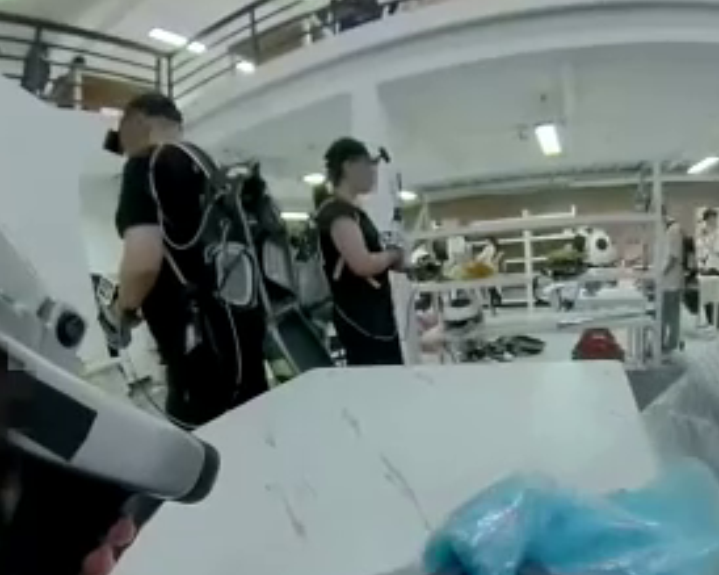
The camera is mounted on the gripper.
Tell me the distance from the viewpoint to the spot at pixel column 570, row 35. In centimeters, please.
Approx. 233.4 centimeters

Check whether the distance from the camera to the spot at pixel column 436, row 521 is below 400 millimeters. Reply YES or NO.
YES

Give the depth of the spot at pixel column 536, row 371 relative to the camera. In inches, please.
Approx. 26.0 inches

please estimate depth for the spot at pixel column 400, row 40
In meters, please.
Approx. 2.883 meters

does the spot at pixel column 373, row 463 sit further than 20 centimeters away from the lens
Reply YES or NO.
YES

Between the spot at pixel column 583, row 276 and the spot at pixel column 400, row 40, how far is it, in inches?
Approx. 87.2 inches

